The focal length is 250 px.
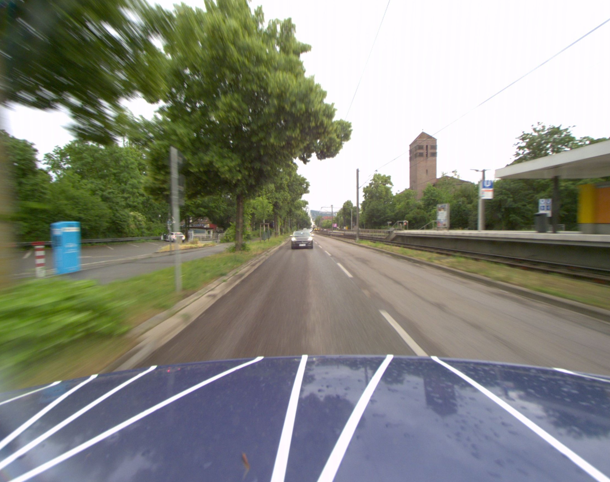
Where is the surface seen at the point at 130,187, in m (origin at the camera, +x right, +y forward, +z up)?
(-25.60, 36.86, 7.88)

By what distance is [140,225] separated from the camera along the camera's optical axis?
34839 mm

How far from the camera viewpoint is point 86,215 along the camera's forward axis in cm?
2359

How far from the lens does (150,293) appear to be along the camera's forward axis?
19.4 ft

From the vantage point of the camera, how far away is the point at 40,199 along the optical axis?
20.5m

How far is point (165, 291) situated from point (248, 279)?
277 cm

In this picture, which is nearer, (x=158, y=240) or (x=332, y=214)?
(x=158, y=240)

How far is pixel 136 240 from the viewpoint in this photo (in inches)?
1305

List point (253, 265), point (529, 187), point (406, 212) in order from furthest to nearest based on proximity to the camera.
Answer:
point (406, 212) → point (529, 187) → point (253, 265)

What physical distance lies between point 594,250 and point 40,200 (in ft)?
110

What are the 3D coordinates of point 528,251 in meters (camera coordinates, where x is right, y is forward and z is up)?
(9.74, 10.96, -0.43)

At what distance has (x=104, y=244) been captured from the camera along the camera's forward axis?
27899 mm

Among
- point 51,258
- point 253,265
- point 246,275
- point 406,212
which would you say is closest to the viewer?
point 246,275

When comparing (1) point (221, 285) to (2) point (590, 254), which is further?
(2) point (590, 254)

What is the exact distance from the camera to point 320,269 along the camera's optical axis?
10138 millimetres

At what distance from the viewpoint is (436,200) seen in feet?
222

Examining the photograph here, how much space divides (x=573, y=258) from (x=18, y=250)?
33.8m

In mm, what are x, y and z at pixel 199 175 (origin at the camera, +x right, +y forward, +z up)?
(-4838, 11428, 2983)

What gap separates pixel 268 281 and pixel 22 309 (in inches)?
222

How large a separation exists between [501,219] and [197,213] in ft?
158

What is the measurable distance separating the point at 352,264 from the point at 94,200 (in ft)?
87.2

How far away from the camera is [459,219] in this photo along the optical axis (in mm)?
44874

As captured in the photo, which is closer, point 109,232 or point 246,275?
point 246,275
